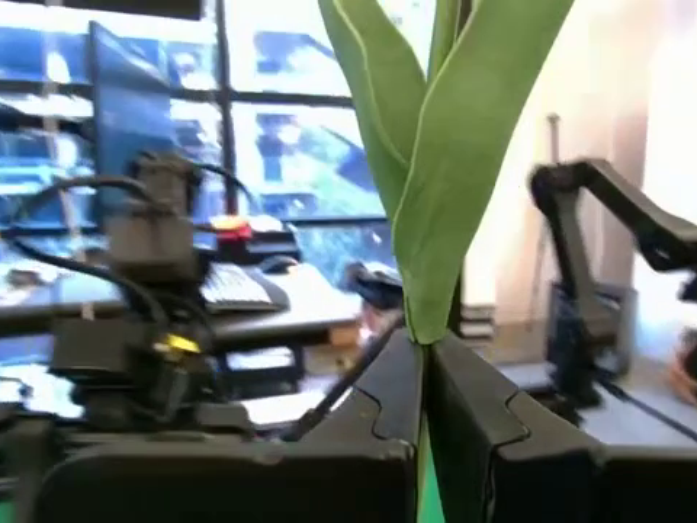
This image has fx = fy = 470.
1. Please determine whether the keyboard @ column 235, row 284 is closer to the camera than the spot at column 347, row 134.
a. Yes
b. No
a. Yes
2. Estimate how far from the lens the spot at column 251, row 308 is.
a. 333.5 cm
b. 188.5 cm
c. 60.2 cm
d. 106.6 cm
d. 106.6 cm
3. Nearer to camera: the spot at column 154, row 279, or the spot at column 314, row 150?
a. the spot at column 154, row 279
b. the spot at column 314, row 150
a. the spot at column 154, row 279
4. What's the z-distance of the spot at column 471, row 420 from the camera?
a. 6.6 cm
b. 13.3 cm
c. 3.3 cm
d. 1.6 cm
a. 6.6 cm
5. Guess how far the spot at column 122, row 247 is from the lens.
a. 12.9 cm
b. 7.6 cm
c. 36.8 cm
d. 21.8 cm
c. 36.8 cm
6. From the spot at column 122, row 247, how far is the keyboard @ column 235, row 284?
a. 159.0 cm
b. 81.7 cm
b. 81.7 cm
